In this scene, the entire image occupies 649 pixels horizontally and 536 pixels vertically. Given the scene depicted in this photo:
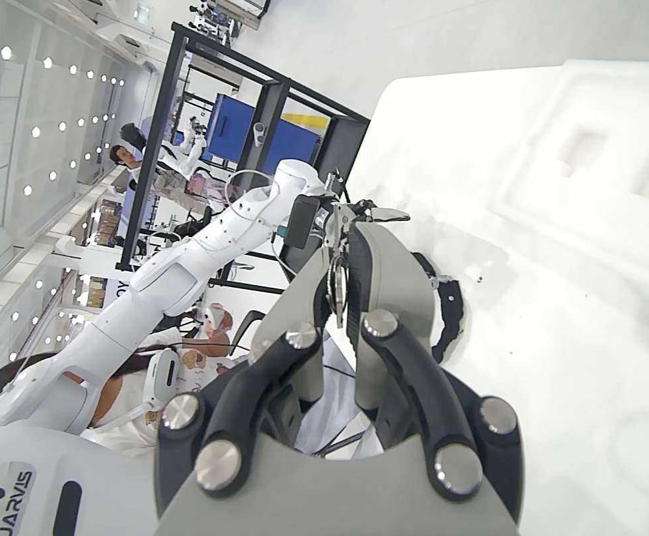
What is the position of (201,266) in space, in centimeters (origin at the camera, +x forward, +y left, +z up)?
(61.3, 23.1, 0.2)

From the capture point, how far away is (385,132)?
0.700m

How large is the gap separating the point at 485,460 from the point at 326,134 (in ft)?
4.783

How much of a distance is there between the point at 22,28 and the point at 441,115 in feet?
18.616

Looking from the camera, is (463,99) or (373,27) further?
(373,27)

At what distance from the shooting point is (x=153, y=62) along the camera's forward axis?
557.6 centimetres

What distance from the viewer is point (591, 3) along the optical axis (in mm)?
810

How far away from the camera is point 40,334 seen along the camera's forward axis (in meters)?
5.285

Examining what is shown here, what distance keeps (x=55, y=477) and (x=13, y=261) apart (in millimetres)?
6279

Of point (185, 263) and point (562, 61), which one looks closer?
point (185, 263)

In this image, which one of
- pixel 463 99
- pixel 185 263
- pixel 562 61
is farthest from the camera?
pixel 562 61

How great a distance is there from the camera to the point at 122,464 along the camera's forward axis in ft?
1.464

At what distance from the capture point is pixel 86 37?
4942 mm

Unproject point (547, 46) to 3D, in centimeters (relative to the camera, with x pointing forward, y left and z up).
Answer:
(92.7, -75.2, 74.9)

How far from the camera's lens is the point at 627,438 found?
270 mm

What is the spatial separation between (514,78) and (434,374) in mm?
538

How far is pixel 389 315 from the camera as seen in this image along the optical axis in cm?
9.0
